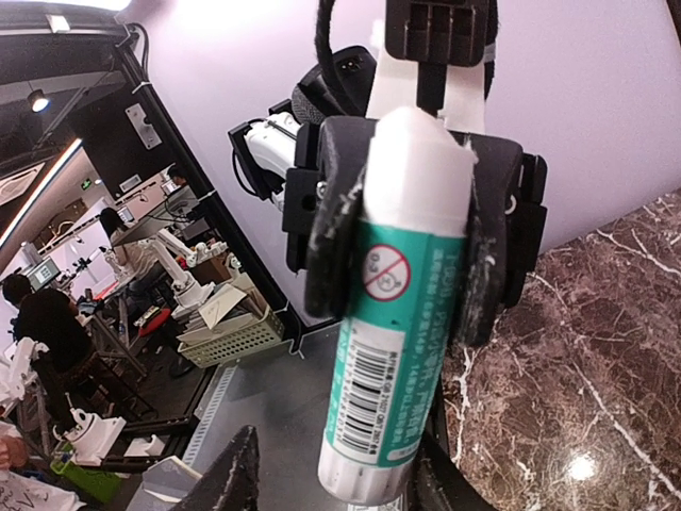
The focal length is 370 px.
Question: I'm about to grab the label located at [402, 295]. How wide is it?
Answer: 0.022 m

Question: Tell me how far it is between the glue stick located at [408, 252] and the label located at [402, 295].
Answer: 0.008 m

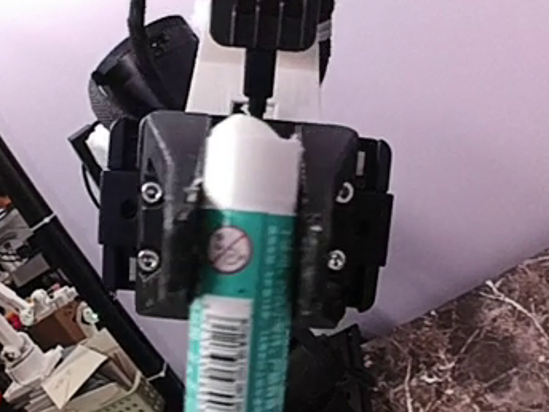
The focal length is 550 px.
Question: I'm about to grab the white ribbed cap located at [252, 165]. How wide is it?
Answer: 0.020 m

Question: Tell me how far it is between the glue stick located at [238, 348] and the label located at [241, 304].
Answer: 0.010 m

